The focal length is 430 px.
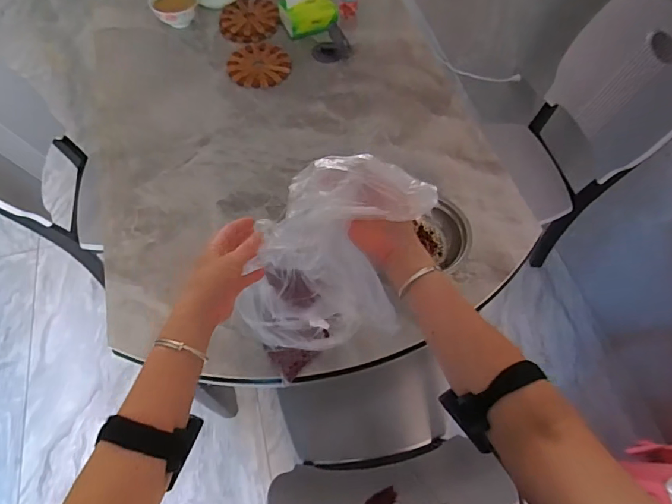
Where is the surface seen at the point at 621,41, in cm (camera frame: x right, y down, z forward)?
(73.5, -54.3, 110.9)

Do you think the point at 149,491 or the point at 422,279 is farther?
the point at 422,279

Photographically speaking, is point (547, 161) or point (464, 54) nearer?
point (547, 161)

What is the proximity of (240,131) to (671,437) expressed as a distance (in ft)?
5.058

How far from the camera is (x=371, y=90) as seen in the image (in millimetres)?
1033

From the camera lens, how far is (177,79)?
1.044m

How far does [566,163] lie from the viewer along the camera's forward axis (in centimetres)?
128.0

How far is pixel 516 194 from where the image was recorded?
2.909 feet

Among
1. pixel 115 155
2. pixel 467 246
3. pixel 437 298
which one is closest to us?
pixel 437 298

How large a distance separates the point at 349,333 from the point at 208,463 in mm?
981

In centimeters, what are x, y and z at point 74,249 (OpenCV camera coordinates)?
(-72.9, -0.5, 119.2)

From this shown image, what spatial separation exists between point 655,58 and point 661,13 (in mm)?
101

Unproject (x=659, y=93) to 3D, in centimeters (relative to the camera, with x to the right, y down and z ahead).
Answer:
(75.7, -37.0, 100.8)

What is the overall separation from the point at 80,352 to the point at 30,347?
164 mm

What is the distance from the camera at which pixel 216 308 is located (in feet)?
1.501

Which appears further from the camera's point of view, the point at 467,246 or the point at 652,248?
the point at 652,248

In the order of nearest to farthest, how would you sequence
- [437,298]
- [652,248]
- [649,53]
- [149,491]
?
1. [149,491]
2. [437,298]
3. [649,53]
4. [652,248]

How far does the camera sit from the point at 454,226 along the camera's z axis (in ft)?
2.642

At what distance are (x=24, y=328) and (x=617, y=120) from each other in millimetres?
1943

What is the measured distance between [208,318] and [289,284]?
13.2 cm

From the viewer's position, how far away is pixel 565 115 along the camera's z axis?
127.8cm

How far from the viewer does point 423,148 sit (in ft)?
3.051

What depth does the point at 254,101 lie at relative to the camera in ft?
3.335
